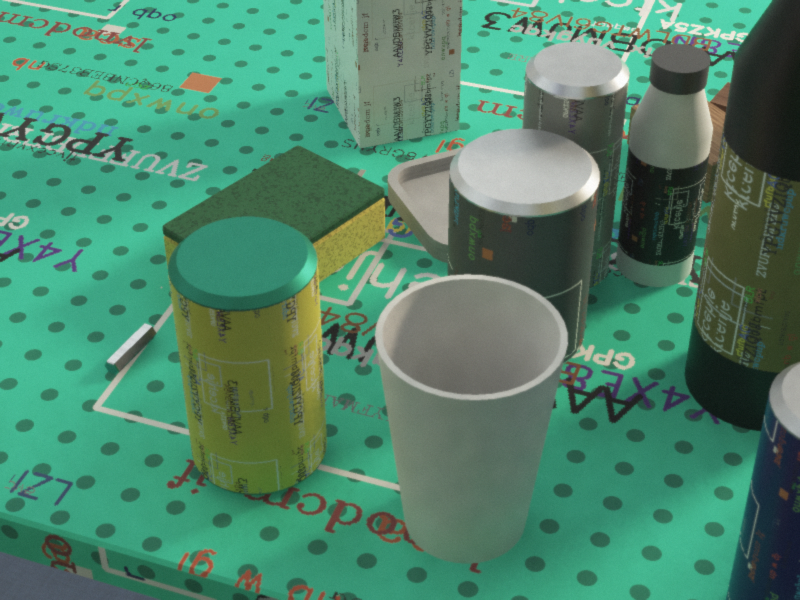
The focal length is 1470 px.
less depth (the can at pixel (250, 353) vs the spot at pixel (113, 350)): the can at pixel (250, 353)
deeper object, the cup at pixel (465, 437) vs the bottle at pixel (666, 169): the bottle
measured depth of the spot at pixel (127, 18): 106.7 cm
